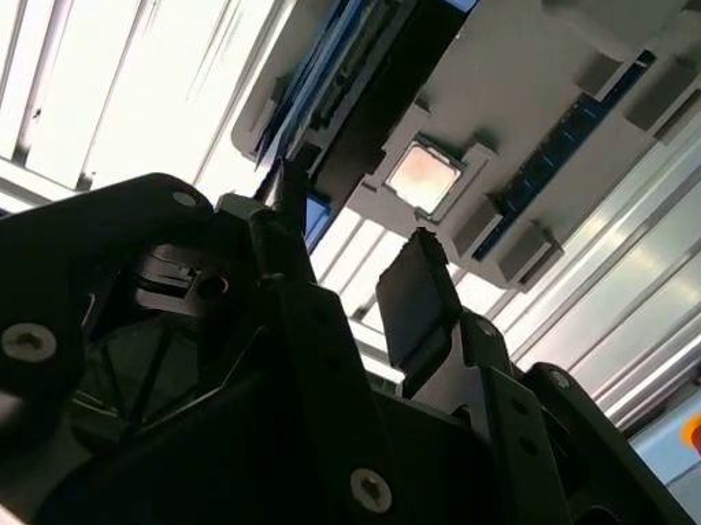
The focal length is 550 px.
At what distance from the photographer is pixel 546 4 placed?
15.5cm

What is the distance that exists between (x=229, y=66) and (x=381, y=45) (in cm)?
17.5

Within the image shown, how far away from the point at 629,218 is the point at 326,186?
26.1 centimetres

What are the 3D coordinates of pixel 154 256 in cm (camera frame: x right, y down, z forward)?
(-3.6, -0.1, 9.7)

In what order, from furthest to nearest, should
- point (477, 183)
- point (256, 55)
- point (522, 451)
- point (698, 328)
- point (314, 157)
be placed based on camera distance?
point (698, 328) → point (477, 183) → point (256, 55) → point (314, 157) → point (522, 451)

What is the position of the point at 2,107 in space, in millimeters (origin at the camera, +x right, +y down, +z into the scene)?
(-202, -90, 299)

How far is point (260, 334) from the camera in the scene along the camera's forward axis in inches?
3.53

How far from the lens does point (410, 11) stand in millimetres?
138

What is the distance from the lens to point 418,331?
12.8cm

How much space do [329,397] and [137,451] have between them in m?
0.025

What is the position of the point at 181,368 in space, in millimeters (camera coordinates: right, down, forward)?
(-433, 271, 1365)

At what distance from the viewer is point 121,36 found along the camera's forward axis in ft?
0.924

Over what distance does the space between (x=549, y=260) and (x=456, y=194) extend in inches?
2.70

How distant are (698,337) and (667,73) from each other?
20.9 centimetres

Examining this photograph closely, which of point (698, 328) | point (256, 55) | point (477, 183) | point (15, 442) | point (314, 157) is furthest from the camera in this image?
point (698, 328)

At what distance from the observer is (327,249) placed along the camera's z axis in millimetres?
358

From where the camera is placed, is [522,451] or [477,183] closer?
[522,451]

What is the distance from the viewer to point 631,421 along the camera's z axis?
1.468ft

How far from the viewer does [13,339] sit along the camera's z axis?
0.062 metres

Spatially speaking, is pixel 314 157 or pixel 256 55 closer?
pixel 314 157

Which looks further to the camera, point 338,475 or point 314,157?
point 314,157

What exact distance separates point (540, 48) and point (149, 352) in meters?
1.276

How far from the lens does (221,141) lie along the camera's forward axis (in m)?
0.315
